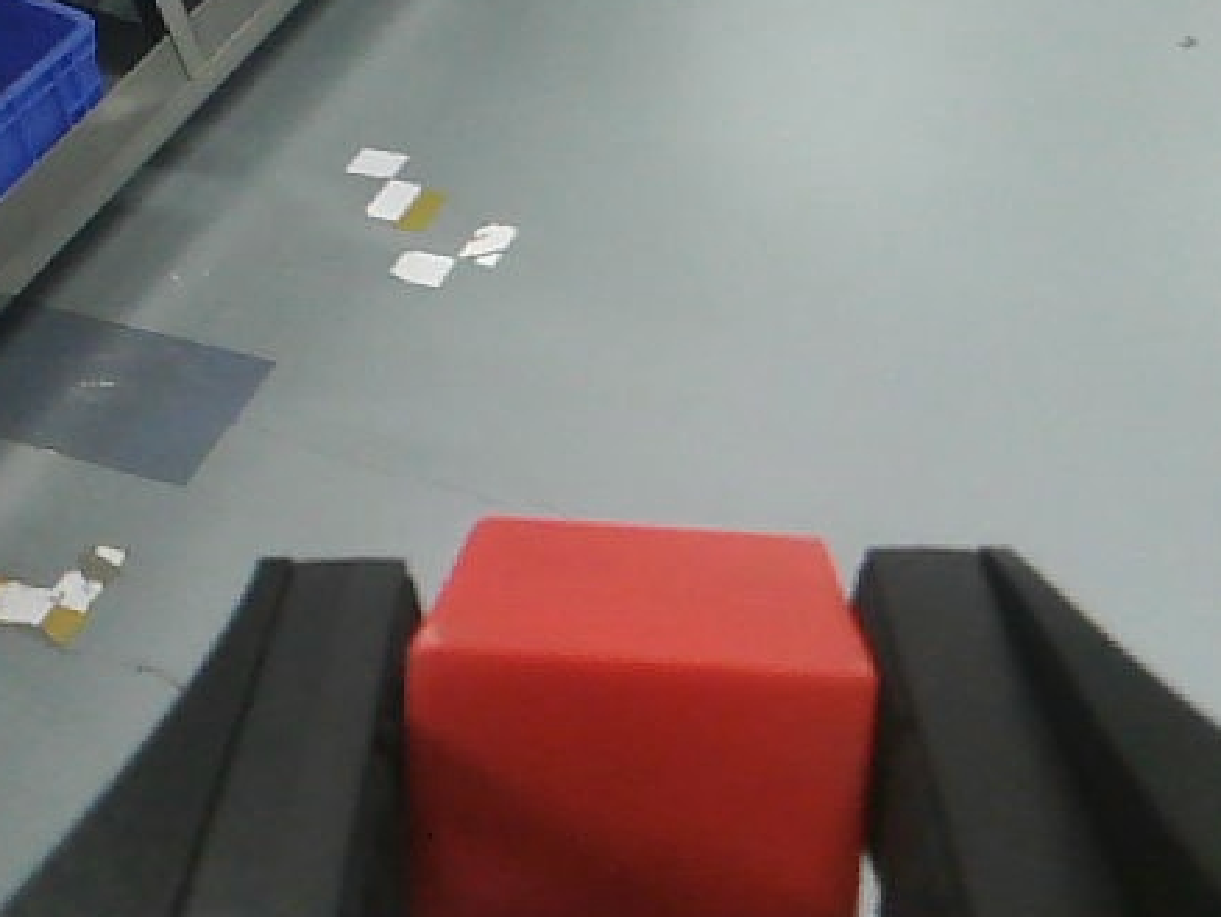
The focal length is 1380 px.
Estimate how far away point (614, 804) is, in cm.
10.3
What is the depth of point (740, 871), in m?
0.10
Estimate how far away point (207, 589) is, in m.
1.31
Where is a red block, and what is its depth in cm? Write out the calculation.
Pixel: (642, 703)
Edge pixels: (407, 753), (867, 757)
Size in the image = √((867 − 407)² + (757 − 753)²) = 460 px
Real size ≈ 3.4 cm
Depth = focal length × real size / size in the image = 1380 × 3.4 / 460 = 10.2 cm
